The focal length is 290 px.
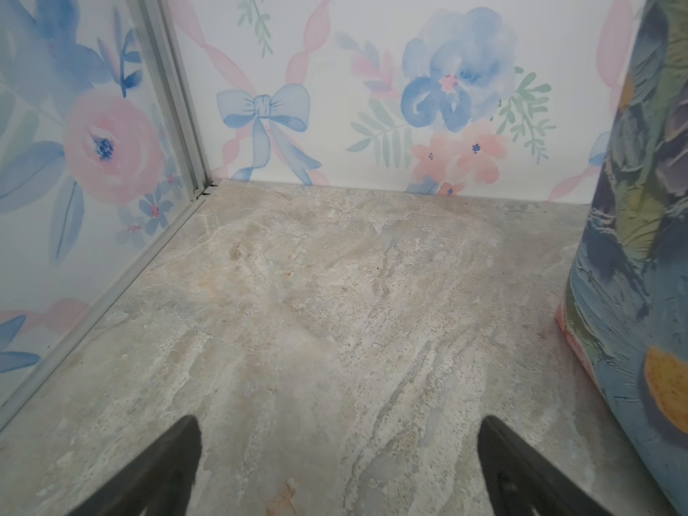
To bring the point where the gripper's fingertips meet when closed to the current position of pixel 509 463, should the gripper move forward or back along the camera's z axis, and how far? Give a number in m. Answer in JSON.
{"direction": "back", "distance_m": 0.017}

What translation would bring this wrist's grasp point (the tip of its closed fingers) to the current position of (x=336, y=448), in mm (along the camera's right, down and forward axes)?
(-3, 64, 94)

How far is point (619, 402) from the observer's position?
18.1 centimetres

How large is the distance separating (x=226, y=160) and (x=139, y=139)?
13.0 centimetres

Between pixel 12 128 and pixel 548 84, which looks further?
pixel 548 84

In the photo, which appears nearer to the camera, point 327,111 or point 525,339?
point 525,339

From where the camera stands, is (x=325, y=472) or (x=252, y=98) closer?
(x=325, y=472)

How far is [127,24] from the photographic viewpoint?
0.36m

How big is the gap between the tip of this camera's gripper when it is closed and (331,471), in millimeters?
110

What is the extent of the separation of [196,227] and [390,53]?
1.096ft

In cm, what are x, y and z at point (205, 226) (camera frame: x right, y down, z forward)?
(-17.7, -3.6, 36.8)

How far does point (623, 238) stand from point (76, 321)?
471 mm

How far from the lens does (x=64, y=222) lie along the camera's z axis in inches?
11.50

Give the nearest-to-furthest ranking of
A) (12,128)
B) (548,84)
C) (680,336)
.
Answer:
1. (680,336)
2. (12,128)
3. (548,84)

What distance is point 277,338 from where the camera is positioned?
249 millimetres

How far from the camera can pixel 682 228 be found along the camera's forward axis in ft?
0.42

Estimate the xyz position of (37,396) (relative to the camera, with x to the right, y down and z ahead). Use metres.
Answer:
(-0.222, 0.093, 0.204)

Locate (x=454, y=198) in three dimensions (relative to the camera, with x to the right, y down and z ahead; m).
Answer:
(0.171, -0.086, 0.449)

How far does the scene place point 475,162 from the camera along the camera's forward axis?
0.46m

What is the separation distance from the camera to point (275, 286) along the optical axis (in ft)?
0.97

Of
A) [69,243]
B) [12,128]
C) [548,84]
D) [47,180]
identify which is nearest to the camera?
[12,128]

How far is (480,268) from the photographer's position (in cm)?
32.7

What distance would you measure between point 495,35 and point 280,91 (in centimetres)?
29.4

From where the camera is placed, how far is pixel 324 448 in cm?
18.6

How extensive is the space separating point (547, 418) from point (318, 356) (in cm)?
17.3

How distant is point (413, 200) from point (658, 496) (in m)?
0.35

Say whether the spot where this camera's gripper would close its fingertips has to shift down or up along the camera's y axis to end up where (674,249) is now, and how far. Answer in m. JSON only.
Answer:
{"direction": "up", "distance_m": 0.057}
